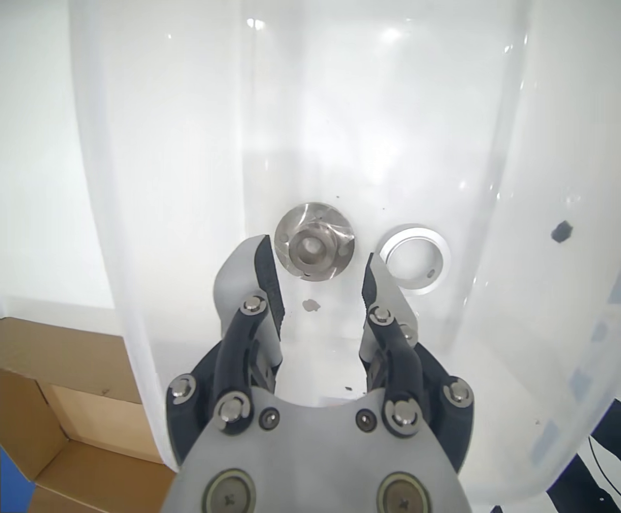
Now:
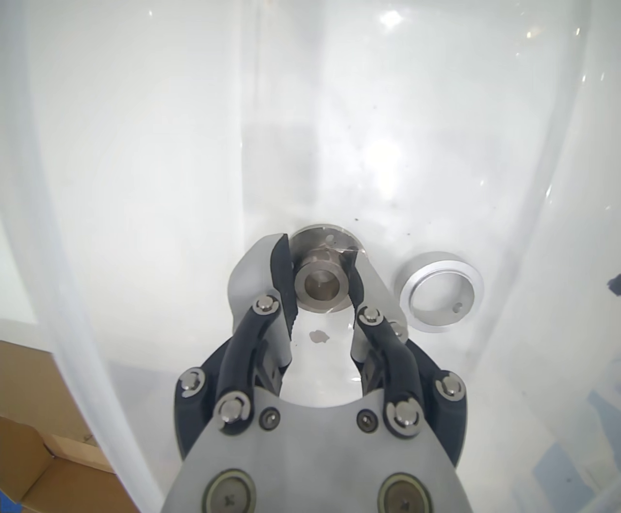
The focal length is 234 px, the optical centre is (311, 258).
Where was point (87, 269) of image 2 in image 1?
[114, 250]
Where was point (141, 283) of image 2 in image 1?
[160, 260]
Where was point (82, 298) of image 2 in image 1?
[109, 277]
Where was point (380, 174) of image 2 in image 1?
[355, 159]
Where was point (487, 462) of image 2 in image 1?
[482, 439]
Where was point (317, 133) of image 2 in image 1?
[302, 128]
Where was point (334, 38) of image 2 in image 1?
[313, 53]
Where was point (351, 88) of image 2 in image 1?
[328, 91]
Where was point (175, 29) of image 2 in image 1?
[191, 52]
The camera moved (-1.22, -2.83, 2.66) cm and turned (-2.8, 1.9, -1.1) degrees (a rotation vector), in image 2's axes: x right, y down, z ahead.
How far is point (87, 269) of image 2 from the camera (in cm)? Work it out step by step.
Match in image 1: (114, 250)
Lens distortion: too large to triangulate
Depth: about 16.5 cm
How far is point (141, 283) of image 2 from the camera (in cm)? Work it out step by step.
Match in image 1: (160, 260)
Lens distortion: too large to triangulate
Depth: about 16.4 cm
